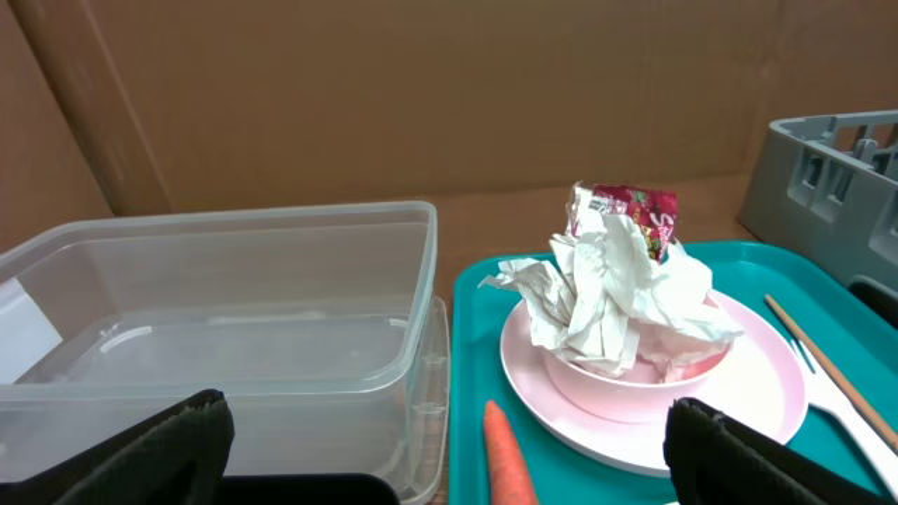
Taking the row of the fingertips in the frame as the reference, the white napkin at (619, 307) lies above it.
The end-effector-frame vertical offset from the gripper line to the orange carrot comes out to 13.3 centimetres down.
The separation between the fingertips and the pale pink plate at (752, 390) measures 26.6 centimetres.
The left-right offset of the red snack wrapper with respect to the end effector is 12.9 centimetres right.
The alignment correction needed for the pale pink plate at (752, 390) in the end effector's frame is 18.7 centimetres right and 12.6 centimetres down.
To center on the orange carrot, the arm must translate right.
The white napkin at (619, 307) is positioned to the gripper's right.
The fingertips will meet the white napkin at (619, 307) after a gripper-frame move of 9.5 centimetres right, 6.7 centimetres down and 14.6 centimetres forward.
